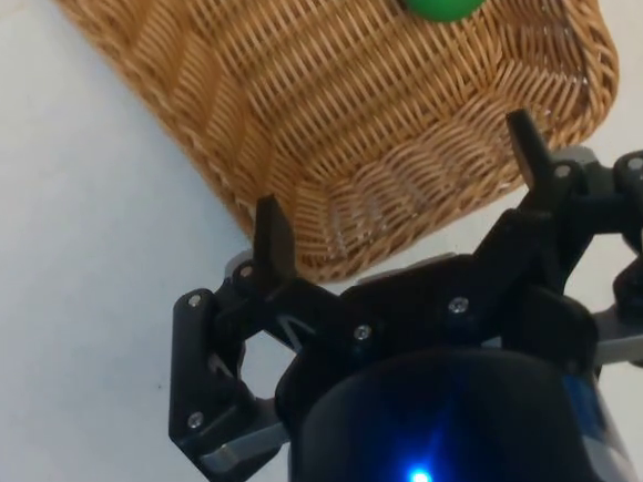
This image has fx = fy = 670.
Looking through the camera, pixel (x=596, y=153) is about 403 millimetres away.
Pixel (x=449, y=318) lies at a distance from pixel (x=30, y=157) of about 322 millimetres.
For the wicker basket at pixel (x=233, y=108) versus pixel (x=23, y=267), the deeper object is pixel (x=23, y=267).
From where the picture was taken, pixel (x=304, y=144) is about 373 millimetres away.
